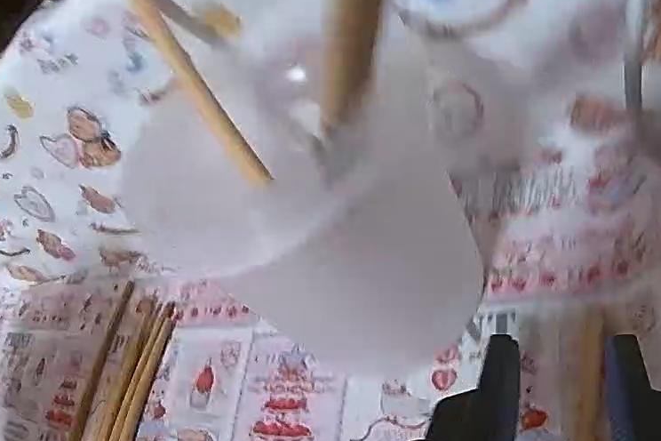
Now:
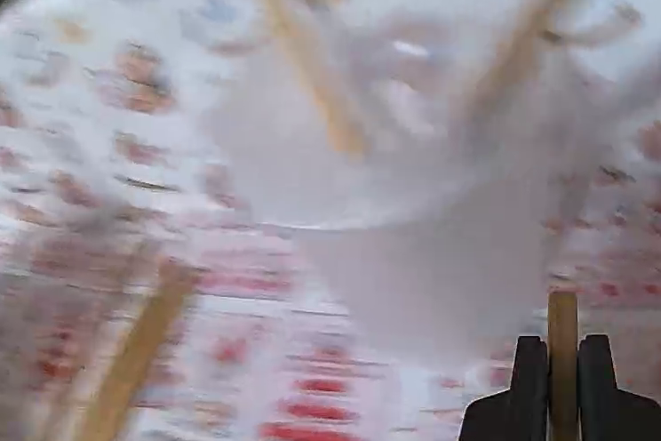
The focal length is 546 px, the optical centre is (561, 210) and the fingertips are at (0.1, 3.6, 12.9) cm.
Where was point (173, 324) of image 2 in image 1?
[161, 360]
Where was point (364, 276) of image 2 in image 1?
[293, 299]
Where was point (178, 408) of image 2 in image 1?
[168, 440]
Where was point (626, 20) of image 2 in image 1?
out of view
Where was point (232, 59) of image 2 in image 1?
[152, 107]
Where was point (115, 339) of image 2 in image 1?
[109, 381]
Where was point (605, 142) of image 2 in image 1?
[527, 124]
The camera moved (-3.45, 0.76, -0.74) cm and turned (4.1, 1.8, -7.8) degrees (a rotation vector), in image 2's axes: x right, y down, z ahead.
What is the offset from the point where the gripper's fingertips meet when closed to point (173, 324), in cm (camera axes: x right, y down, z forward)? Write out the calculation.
In image 1: (161, 360)
Lens distortion: too large to triangulate
Estimated depth: about 20.3 cm
Right of the camera: about -18.1 cm
Down from the camera: about 5.3 cm
From the fingertips = (right, down, depth) - fingertips = (-18.1, 5.3, 20.3) - (0.1, 3.6, 12.9) = (-18.2, 1.7, 7.4) cm
Is that point where the fingertips would close? no
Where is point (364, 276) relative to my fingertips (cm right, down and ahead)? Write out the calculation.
In image 1: (293, 299)
Lens distortion: too large to triangulate
Estimated depth: about 14.3 cm
Right of the camera: about -5.4 cm
Down from the camera: about 1.8 cm
From the fingertips = (right, down, depth) - fingertips = (-5.4, 1.8, 14.3) - (0.1, 3.6, 12.9) = (-5.5, -1.8, 1.4) cm
Is that point where the fingertips would close? no
